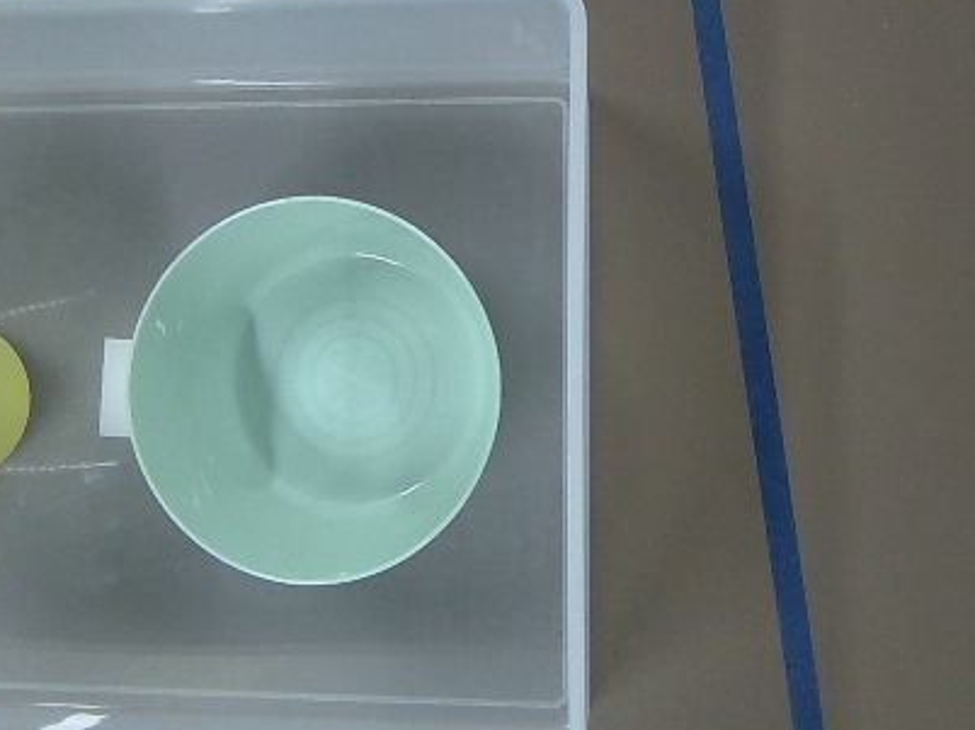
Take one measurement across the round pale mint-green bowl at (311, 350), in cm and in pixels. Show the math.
Real size ≈ 12.1 cm
Opposite edges: (314, 197), (314, 583)
Apparent size = 583 - 197 = 386 px
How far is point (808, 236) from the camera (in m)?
0.383
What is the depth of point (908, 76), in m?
0.383
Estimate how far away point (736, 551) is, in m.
0.379
